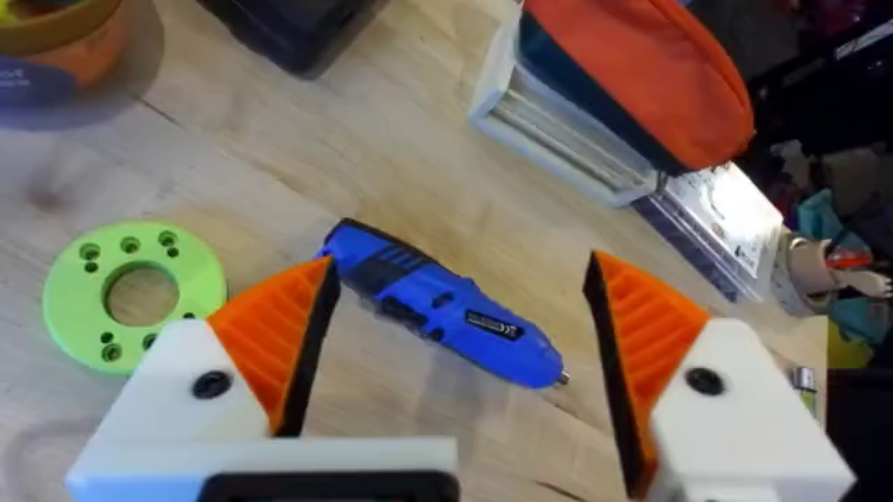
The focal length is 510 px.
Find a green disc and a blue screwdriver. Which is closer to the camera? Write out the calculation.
Green disc: at (126, 246), depth ≈ 29.4 cm
Blue screwdriver: at (426, 297), depth ≈ 34.9 cm
Comparison: 29.4 < 34.9
Answer: green disc
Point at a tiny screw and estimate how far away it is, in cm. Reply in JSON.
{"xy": [212, 384], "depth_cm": 12.0}
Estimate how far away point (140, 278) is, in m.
0.30
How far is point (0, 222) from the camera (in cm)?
28.0
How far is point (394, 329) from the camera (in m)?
0.37
